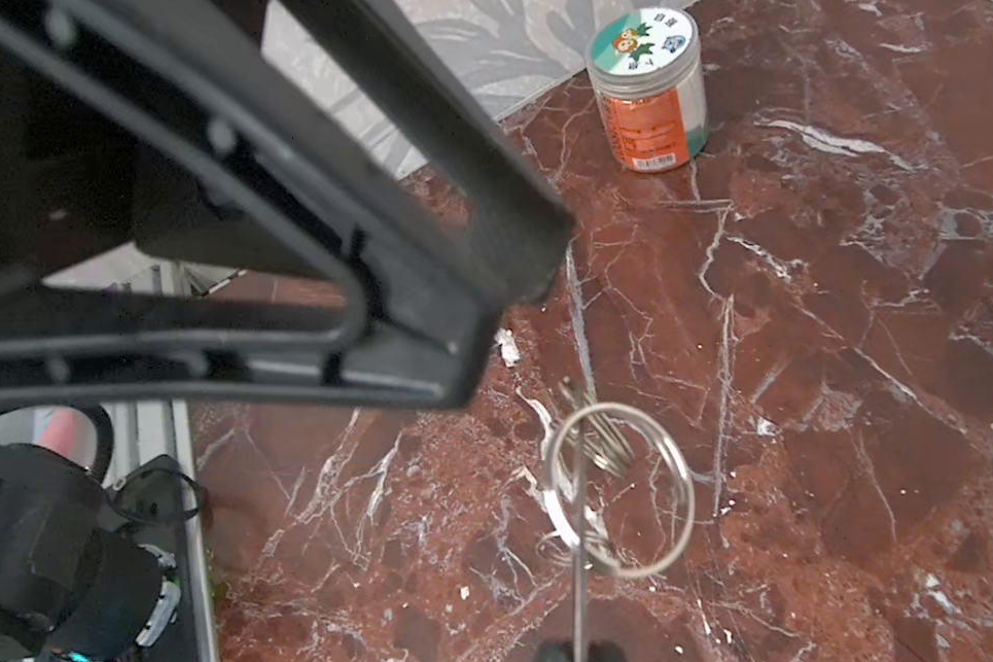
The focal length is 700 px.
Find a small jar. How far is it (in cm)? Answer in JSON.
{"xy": [646, 79], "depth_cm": 49.1}
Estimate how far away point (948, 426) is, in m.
0.382
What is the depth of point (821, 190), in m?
0.500
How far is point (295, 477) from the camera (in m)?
0.481
